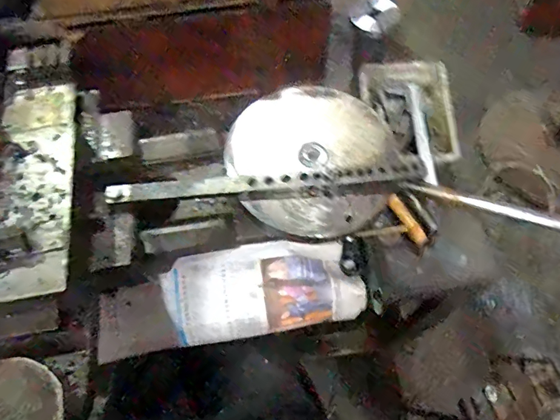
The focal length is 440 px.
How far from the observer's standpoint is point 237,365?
0.555 meters

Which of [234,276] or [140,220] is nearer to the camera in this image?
[140,220]

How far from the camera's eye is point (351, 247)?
0.583m

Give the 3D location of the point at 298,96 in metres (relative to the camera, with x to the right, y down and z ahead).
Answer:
(0.022, -0.134, 0.524)

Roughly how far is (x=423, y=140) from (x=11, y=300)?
0.515m

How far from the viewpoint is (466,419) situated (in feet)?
1.826

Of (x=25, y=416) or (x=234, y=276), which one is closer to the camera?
(x=25, y=416)

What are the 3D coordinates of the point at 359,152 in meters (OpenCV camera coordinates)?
(0.093, -0.067, 0.519)

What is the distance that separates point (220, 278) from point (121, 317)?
12.8cm

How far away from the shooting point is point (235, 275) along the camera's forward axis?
0.544m

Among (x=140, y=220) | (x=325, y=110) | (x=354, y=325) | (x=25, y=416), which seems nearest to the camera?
(x=25, y=416)

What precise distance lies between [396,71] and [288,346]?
1.409 ft

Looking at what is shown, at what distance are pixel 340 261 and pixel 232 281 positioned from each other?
5.72 inches

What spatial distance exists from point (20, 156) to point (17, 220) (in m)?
0.069

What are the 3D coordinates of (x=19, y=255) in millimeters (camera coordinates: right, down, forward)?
(-227, 40, 384)

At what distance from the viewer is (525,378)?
583 millimetres

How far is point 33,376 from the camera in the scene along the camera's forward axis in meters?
0.365

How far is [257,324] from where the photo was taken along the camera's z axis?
0.552 meters

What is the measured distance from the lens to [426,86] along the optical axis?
0.685 meters

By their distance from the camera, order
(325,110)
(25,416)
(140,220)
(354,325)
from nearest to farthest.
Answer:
1. (25,416)
2. (140,220)
3. (325,110)
4. (354,325)

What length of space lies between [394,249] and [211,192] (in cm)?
26.9

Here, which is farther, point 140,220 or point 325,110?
point 325,110

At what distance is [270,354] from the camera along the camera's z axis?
0.565 m
